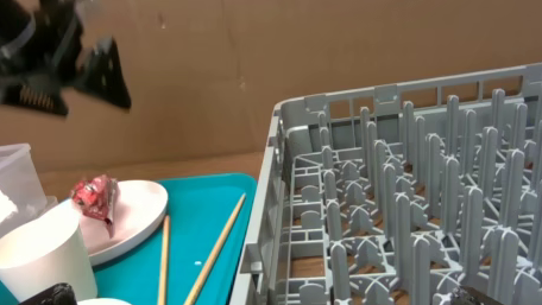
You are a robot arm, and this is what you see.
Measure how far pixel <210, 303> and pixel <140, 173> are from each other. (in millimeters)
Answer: 366 millimetres.
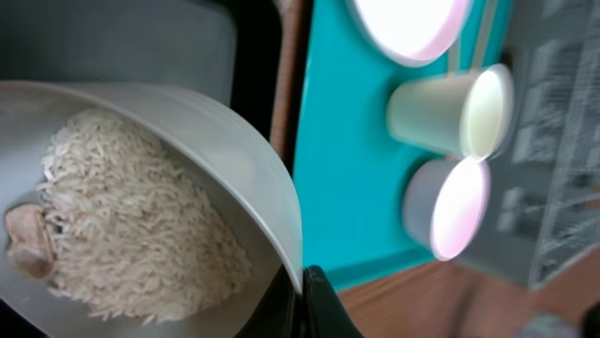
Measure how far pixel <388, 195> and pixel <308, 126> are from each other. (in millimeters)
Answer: 139 millimetres.
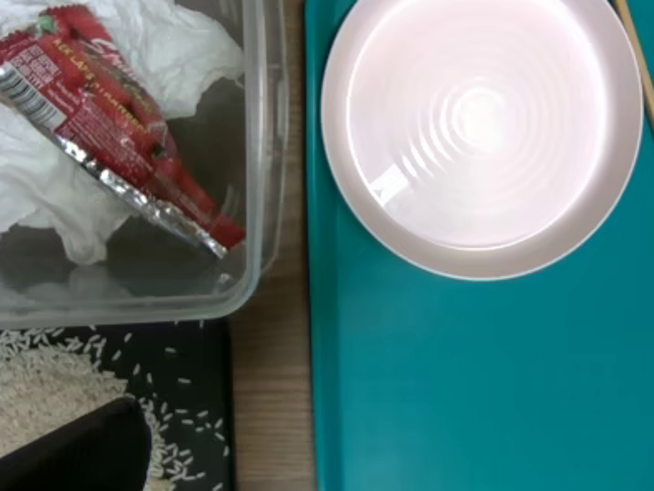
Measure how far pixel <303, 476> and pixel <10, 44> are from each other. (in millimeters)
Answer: 276 millimetres.
